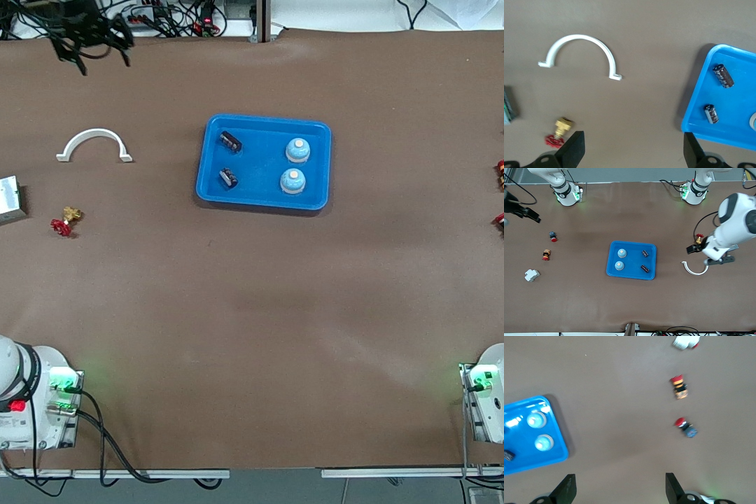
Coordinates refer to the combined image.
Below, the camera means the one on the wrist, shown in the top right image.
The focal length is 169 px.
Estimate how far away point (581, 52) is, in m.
0.423
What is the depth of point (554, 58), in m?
0.420
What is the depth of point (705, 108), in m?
0.463
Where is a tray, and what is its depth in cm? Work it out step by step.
Position in the image: (741, 101)
Endpoints: (730, 145), (750, 52)
Apparent size = √((750 - 730)² + (145 - 52)²) = 95 px
Real size ≈ 26.7 cm
Depth = focal length · real size / apparent size = 169 · 26.7 / 95 = 47.5 cm
